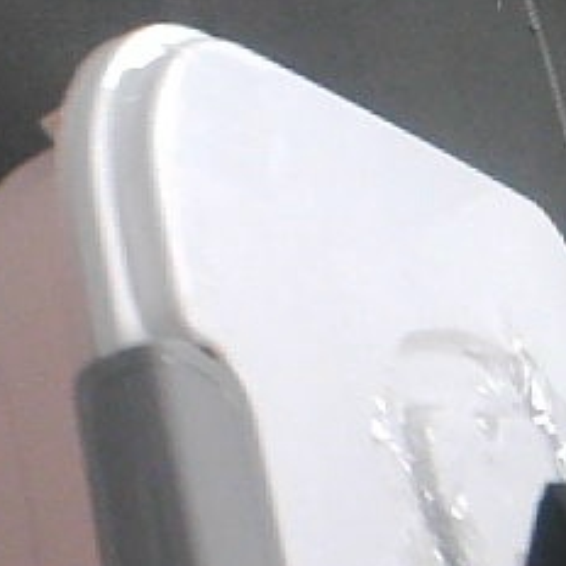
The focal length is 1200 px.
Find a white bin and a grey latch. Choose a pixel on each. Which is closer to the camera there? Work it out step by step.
White bin: pixel (369, 301), depth ≈ 30.8 cm
Grey latch: pixel (174, 464), depth ≈ 22.3 cm
Comparison: 22.3 < 30.8
Closer: grey latch
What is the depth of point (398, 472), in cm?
29.2
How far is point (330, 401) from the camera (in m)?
0.275
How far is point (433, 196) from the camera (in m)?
0.363
